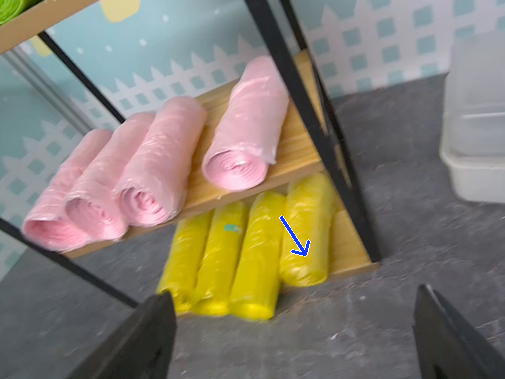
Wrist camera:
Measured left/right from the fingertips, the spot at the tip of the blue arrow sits 1.5 cm right.
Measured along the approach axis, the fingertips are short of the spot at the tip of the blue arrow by 19.6 cm.
